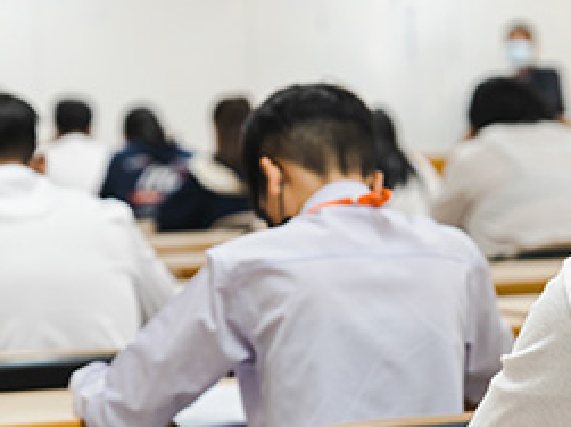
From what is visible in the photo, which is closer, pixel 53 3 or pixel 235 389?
pixel 235 389

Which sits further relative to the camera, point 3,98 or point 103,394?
point 3,98

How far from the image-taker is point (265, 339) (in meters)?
2.42

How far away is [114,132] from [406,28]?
189 centimetres

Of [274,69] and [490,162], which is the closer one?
[490,162]

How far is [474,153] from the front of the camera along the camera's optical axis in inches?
224

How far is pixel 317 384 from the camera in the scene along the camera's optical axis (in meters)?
2.39

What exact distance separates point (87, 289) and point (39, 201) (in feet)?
0.60

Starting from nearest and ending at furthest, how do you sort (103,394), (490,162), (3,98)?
(103,394), (3,98), (490,162)

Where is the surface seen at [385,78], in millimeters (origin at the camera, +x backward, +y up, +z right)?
(-10839, 792, 585)

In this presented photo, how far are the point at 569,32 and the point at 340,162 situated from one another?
8833 mm

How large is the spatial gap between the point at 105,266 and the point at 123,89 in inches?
281

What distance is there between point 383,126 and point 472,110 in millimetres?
555

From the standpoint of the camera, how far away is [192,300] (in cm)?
239

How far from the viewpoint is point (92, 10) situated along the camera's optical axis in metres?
10.2

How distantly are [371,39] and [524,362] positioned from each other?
952 cm

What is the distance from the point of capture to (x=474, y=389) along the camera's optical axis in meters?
2.66

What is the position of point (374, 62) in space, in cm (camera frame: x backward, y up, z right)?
(-1082, 88, 52)

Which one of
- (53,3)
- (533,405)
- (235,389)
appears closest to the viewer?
(533,405)

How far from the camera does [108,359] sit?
2.84m

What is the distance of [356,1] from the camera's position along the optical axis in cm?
1077

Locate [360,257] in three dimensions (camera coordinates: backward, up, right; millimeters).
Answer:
(-2472, -59, 100)

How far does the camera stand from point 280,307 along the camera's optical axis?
240cm
